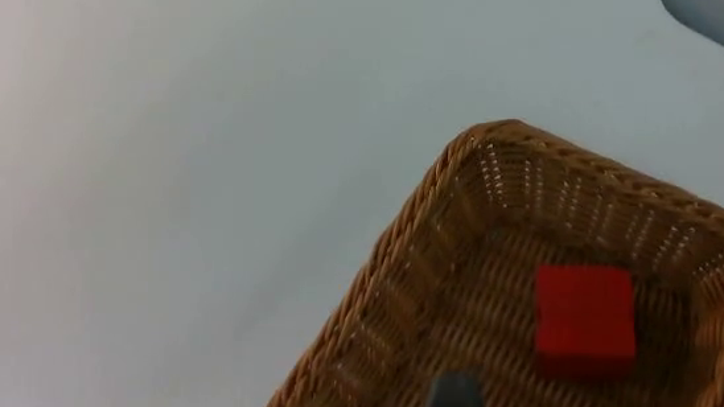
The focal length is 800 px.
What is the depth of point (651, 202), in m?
0.438
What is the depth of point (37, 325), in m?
0.508
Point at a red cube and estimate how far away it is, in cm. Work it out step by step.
Position in the image: (584, 323)
Opposite edges: (585, 264), (585, 378)
Span in the image = 378 - 264 = 114 px
True span ≈ 6.2 cm
Distance from the camera = focal length × true span / span in the image = 800 × 6.2 / 114 = 43.5 cm
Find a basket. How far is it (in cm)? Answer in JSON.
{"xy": [398, 241], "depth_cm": 43.9}
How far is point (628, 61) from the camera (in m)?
0.564
